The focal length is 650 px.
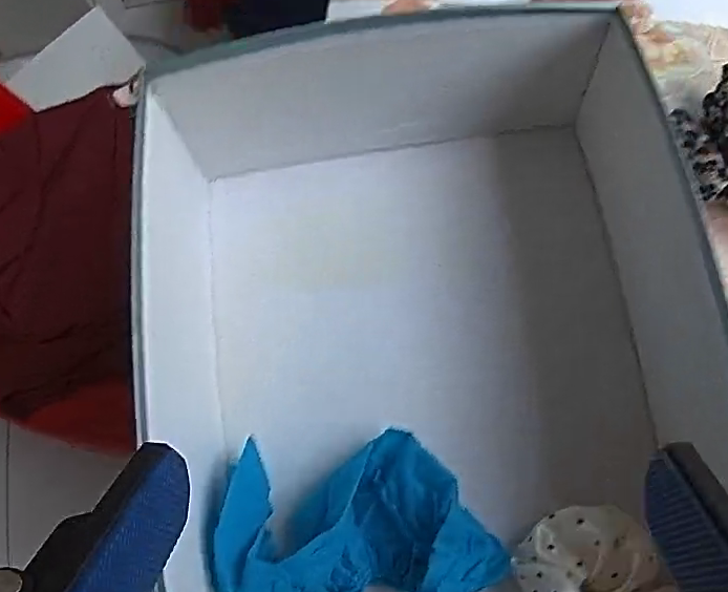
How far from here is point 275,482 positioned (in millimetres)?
286

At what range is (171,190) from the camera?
26.6 cm

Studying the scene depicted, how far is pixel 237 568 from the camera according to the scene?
0.785 ft

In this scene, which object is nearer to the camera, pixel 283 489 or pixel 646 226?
pixel 646 226

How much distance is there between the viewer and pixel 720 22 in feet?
1.119

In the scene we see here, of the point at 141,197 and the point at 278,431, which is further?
the point at 278,431

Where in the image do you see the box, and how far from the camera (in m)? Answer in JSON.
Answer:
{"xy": [390, 66], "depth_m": 0.266}

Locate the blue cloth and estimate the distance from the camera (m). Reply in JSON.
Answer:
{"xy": [343, 549], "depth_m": 0.249}

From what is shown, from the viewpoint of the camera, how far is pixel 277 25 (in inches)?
37.14

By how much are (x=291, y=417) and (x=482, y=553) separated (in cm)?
10.6

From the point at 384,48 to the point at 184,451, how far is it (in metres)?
0.179

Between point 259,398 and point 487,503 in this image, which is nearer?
point 487,503

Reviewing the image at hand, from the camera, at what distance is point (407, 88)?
0.282 m

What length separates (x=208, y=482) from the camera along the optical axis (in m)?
0.255

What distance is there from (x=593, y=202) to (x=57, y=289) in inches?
20.01

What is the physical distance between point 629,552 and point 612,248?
14.8 centimetres

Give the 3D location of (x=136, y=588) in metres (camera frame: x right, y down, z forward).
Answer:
(-0.038, 0.047, 0.093)

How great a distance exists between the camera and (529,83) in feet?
0.936

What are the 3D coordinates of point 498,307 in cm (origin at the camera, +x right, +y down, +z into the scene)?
(6.4, 0.5, 30.1)
